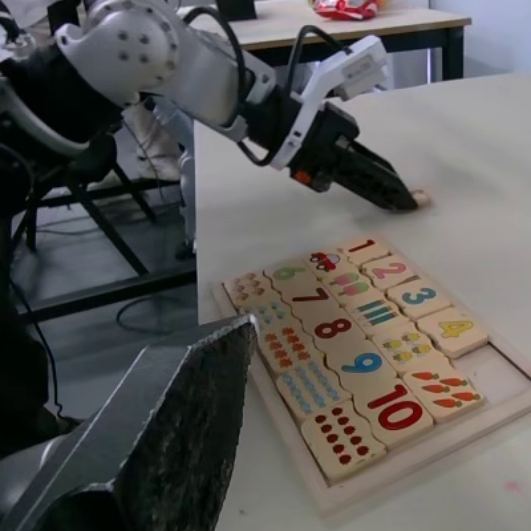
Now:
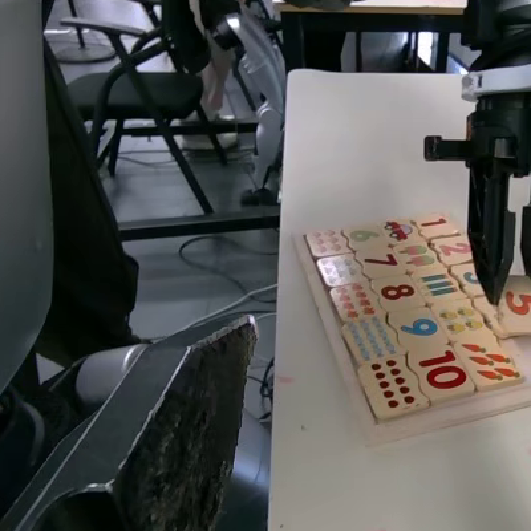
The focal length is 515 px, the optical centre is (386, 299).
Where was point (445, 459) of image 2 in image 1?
[412, 515]
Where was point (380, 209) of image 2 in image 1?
[304, 241]
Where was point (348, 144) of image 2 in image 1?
[264, 178]
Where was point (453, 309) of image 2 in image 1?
[396, 337]
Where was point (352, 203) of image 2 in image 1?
[274, 240]
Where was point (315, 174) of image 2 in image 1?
[231, 215]
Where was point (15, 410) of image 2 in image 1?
out of view
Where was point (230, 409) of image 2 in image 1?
on the gripper
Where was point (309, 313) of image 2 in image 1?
hidden
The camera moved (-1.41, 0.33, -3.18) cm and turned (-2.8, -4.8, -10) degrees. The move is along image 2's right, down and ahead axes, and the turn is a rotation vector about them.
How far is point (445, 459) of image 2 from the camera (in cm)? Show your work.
In image 1: (412, 515)
Lens distortion: small
With the camera's turn undone = (412, 515) rotated by (2.8, 4.8, 10) degrees = (419, 492)
Parallax in y = 492 - 459 = 33 px
Pixels from centre = 492 - 299 = 193 px
Depth = (focal length * move down - pixels from centre * move ahead) / parallax = (515 * 0.33 - 193 * (-3.18)) / 33 = (169.95 - (-613.74)) / 33 = 783.69 / 33 = 23.7 cm
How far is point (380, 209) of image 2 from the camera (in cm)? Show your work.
In image 1: (304, 241)
Lens distortion: small
With the camera's turn undone = (304, 241) rotated by (2.8, 4.8, 10) degrees = (361, 206)
Parallax in x = 361 - 380 = -19 px
Pixels from centre = 361 - 386 = -25 px
Depth = (focal length * move right - pixels from centre * move ahead) / parallax = (515 * (-1.41) - (-25) * (-3.18)) / (-19) = (-726.15 - 79.5) / (-19) = -805.65 / (-19) = 42.4 cm
